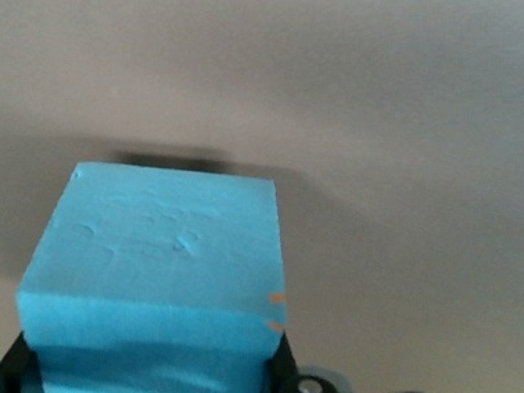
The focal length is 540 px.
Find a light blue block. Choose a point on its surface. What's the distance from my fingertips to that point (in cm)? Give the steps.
Where the fingertips would meet: pixel (156, 352), depth ≈ 16.4 cm
Light blue block: pixel (150, 299), depth ≈ 12.1 cm
Ahead = object depth − fingertip depth = 12.1 − 16.4 = -4.3 cm
Right of the fingertips ≈ 0.1 cm
Down from the fingertips ≈ -2.8 cm
Total distance = √(ahead² + right² + down²) = √((-4.3)² + 0.1² + (-2.8)²) = 5.1 cm
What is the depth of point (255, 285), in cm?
12.9
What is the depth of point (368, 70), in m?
0.173
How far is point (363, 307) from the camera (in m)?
0.218
